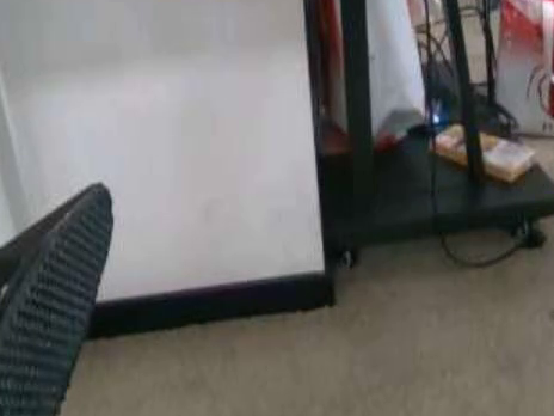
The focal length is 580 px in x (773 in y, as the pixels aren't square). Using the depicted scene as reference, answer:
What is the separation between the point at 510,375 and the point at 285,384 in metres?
0.31

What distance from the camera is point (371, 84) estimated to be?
1.06 metres

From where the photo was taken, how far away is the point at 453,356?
85.6 cm

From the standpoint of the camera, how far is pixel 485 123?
1.23 meters

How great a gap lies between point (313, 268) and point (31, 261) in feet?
2.89

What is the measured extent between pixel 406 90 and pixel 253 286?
16.10 inches

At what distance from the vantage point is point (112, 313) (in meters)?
0.98

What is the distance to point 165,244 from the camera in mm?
943

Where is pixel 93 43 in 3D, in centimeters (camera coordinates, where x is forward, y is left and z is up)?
(82.8, 25.9, 17.5)

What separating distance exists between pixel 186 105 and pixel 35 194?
260mm

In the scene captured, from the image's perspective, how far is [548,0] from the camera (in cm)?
124.4

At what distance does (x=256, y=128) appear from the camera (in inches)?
34.59

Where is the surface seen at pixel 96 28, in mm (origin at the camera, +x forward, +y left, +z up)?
(820, 254, 190)

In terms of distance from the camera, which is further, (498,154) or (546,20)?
(546,20)

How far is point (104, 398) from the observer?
0.89 meters

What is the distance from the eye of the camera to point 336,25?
3.536ft

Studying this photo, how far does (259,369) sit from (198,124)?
28.8 centimetres

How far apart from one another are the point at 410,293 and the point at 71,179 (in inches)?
21.95

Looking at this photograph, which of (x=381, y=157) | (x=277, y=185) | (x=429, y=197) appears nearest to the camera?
(x=277, y=185)

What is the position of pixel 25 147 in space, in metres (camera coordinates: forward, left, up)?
(0.880, 0.374, 0.068)

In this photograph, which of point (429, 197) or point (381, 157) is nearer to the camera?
point (429, 197)

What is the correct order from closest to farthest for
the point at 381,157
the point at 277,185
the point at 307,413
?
the point at 307,413, the point at 277,185, the point at 381,157

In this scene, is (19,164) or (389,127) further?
(389,127)
